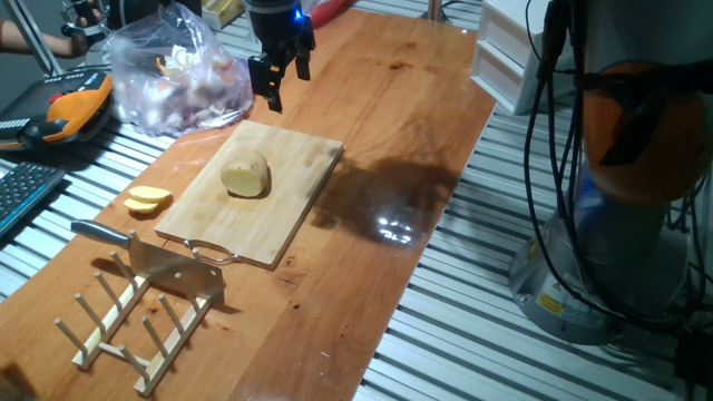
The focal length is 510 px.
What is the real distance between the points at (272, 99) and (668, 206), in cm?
54.2
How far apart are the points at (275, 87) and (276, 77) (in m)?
0.015
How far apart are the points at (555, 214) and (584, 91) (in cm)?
23.5
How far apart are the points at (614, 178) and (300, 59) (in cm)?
52.3
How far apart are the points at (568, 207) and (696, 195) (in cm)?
19.4
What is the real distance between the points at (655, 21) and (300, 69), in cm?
54.3
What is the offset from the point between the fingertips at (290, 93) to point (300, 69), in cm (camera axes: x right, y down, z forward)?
1.5, -4.2, 1.3
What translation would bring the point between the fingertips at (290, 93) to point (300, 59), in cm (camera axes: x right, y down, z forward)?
1.7, -5.4, -0.1
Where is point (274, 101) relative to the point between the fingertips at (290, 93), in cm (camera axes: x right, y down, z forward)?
-1.8, 2.4, -4.9
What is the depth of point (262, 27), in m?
0.716
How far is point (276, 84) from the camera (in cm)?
77.0
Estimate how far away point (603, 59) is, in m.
0.485
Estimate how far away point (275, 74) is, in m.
0.765
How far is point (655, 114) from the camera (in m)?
0.467
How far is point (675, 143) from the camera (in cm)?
46.9
